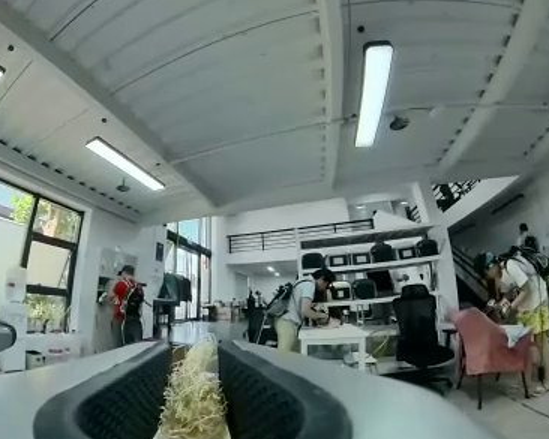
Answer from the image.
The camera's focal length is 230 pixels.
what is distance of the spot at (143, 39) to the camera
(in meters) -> 1.26 m
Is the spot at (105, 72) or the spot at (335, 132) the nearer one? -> the spot at (105, 72)
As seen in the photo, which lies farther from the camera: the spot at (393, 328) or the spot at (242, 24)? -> the spot at (393, 328)
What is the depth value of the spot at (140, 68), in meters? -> 1.48 m
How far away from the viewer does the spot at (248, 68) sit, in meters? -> 1.76 m
